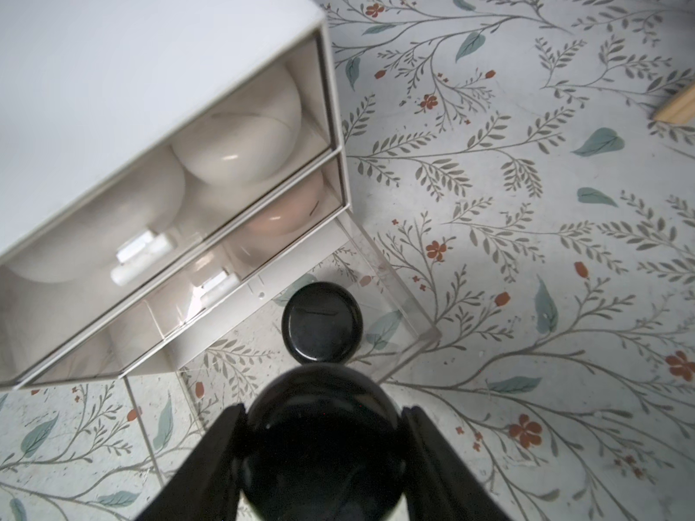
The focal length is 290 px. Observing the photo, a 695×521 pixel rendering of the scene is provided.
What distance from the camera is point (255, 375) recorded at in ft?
0.621

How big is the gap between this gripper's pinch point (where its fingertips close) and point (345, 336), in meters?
0.076

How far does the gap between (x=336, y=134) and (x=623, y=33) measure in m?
0.275

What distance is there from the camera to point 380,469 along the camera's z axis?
0.080m

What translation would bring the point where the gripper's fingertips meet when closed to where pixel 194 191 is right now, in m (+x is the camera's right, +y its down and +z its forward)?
(-0.050, -0.073, 0.008)

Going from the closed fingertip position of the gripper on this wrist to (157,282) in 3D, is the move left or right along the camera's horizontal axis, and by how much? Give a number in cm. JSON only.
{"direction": "left", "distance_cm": 6.6}

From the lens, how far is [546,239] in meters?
0.200

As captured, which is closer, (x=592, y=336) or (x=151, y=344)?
(x=151, y=344)

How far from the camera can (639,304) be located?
18.5cm

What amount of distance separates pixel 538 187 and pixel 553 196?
1.1 cm

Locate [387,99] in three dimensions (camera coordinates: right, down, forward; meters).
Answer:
(0.031, -0.122, 0.238)

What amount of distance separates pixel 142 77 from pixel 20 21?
0.184 ft

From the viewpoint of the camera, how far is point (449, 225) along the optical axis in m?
0.206

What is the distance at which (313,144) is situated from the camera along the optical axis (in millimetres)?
109

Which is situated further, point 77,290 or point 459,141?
point 459,141

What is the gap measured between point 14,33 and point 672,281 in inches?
12.62

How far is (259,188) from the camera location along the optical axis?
0.106 metres

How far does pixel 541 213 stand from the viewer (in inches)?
8.04

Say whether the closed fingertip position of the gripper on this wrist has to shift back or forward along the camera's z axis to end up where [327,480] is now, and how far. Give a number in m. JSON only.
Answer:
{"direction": "back", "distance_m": 0.018}

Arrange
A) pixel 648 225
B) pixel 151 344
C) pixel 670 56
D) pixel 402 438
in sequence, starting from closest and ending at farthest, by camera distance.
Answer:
pixel 402 438 → pixel 151 344 → pixel 648 225 → pixel 670 56

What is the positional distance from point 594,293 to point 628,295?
18 mm

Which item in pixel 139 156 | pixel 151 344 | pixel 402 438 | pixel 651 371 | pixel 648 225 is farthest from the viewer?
pixel 648 225

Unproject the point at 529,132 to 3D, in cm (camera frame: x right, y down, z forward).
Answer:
(13.1, -8.7, 22.0)

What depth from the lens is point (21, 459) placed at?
185mm

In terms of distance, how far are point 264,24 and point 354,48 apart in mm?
220

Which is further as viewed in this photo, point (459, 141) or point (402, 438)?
point (459, 141)

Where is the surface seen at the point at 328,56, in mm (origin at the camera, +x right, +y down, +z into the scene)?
(-5, -52, 78)
